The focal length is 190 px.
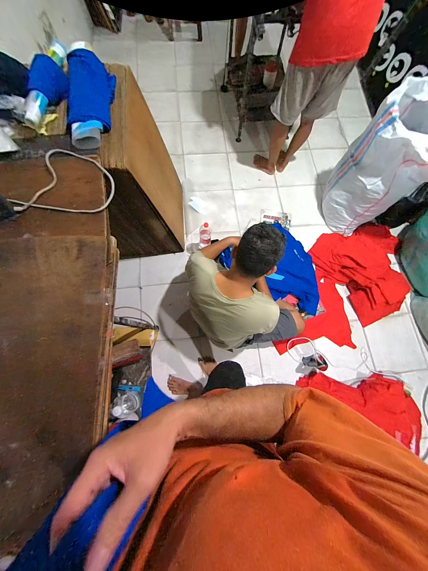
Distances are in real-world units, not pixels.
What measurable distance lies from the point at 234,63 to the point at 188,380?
9.749 feet

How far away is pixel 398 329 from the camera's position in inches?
56.92

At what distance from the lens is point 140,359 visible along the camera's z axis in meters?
1.106

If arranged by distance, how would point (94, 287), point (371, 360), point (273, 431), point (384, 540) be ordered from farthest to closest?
1. point (371, 360)
2. point (94, 287)
3. point (273, 431)
4. point (384, 540)

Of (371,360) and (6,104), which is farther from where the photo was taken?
(371,360)

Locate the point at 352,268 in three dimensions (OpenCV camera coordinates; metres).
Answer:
(1.026, -0.128, 1.429)

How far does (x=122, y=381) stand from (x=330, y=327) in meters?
1.435

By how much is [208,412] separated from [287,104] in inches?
64.80

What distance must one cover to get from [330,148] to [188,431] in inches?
97.95

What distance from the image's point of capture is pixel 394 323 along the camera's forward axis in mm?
1434

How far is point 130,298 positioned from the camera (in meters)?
1.380

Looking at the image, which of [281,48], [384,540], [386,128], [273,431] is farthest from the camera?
[281,48]

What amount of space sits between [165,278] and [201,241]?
0.392 meters

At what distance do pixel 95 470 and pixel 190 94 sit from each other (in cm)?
280.8

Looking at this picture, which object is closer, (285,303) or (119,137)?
(119,137)

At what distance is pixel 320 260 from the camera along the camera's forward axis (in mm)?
1508

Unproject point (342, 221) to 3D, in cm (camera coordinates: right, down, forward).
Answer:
(100.9, -50.4, 151.2)

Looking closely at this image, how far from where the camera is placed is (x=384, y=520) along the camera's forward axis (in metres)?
0.136

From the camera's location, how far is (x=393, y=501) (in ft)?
0.472

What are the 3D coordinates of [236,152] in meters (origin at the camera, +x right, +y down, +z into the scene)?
(0.209, -1.228, 1.785)

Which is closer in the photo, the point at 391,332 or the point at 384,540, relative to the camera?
the point at 384,540

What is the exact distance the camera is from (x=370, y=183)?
1.226 meters

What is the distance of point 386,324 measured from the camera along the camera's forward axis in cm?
141.6
